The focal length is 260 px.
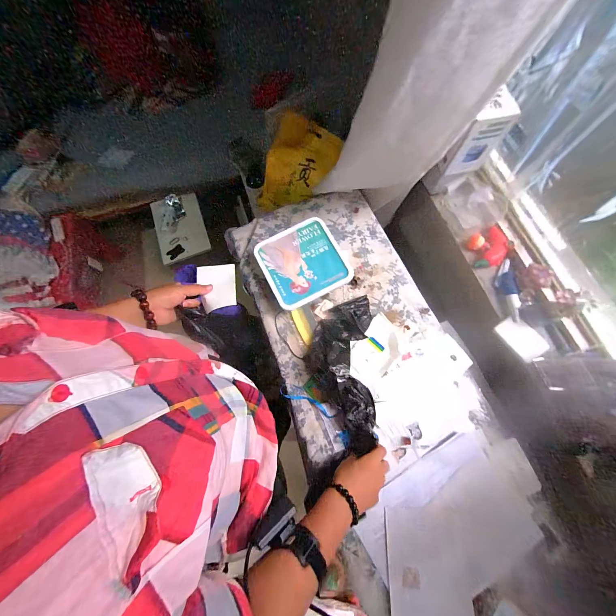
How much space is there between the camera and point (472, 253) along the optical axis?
2.080ft

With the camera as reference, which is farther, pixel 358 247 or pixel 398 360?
pixel 358 247

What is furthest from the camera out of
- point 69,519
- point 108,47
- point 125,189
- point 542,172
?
point 125,189

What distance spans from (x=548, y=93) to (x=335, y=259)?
50.3 centimetres

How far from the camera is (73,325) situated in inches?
10.55

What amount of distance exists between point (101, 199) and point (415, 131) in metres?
1.403

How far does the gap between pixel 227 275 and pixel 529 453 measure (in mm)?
741

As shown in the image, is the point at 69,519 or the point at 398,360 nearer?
the point at 69,519

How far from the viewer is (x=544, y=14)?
1.032 feet

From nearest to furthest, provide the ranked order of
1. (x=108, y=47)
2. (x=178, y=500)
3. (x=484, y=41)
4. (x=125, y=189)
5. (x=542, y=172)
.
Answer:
(x=178, y=500) < (x=484, y=41) < (x=108, y=47) < (x=542, y=172) < (x=125, y=189)

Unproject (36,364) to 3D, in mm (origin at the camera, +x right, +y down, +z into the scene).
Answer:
(-207, 43, 200)

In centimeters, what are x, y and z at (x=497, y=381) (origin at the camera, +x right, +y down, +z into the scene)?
(42.9, 16.5, 59.2)

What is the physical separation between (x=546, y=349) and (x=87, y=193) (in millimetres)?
1827

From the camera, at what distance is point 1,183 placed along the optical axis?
1.105m

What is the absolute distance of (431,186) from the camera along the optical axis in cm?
68.5

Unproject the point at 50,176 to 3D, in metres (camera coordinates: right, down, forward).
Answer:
(-1.144, -0.586, 1.164)

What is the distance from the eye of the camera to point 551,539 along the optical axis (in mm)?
496

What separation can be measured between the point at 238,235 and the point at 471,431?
73.6 cm

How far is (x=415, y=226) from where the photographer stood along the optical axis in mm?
740

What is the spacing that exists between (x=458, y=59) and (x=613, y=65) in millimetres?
284

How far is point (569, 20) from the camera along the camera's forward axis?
0.448 metres

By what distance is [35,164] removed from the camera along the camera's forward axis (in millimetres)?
1127

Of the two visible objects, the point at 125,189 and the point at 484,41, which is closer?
the point at 484,41
